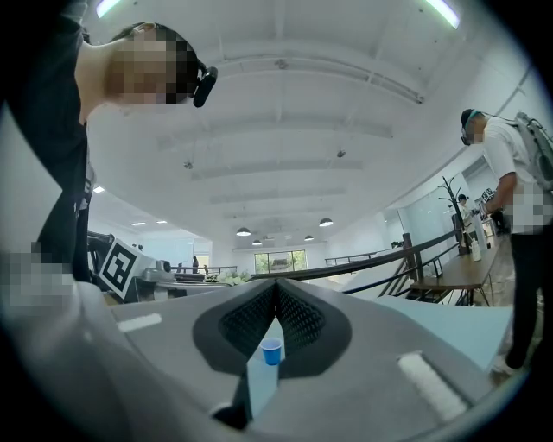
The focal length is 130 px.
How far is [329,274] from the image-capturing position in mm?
969

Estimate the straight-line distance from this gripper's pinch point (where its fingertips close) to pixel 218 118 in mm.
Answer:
3034

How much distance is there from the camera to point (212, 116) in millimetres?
2001

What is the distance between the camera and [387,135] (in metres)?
2.399

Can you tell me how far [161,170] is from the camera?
9.033ft

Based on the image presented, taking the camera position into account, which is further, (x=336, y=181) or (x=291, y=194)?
(x=291, y=194)

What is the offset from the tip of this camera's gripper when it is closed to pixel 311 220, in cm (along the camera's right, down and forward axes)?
(176.6, 12.0, 652.7)

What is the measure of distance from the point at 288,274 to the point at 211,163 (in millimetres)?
3531

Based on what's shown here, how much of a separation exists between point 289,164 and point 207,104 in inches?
99.29

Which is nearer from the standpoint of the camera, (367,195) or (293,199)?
(367,195)

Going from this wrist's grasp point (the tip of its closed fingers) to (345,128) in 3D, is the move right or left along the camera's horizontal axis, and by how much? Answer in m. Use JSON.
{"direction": "right", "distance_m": 1.501}

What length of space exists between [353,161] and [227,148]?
361.9cm

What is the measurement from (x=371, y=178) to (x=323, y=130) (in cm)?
237.7

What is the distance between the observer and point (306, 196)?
5.030 metres

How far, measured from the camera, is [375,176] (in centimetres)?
338.6

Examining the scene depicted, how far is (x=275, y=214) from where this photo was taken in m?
6.111

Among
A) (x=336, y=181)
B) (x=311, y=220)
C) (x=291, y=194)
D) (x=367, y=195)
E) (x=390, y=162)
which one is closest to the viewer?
(x=390, y=162)

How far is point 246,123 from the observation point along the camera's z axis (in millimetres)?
2311

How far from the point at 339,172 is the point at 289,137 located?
216.6cm

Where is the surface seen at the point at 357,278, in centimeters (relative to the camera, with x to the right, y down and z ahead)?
(161.7, 124.1, 228.1)

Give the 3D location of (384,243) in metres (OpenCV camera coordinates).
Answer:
(3.374, 0.819, 3.451)

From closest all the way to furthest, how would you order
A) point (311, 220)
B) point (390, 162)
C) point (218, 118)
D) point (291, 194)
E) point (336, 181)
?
point (218, 118)
point (390, 162)
point (336, 181)
point (291, 194)
point (311, 220)

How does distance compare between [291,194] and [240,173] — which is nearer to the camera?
[240,173]

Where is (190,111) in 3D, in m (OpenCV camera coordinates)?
(-1.615, -1.967, 1.786)

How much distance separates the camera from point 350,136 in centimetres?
264.7

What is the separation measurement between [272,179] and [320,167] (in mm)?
1539
